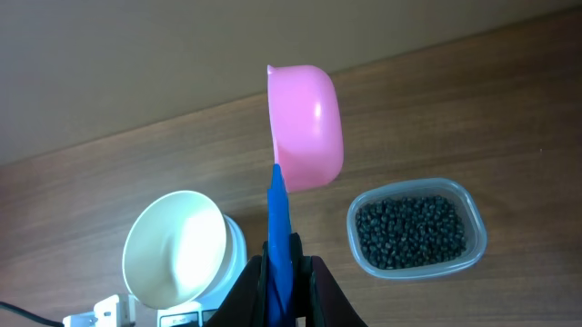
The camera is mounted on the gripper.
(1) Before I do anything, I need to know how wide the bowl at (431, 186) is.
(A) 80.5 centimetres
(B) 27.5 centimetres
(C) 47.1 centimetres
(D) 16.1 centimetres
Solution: (D)
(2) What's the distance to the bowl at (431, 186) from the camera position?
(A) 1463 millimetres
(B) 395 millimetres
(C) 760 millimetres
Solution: (B)
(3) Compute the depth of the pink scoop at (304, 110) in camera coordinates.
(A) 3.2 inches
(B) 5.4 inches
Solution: (B)
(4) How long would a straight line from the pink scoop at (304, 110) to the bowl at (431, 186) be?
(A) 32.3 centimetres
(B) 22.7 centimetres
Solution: (A)
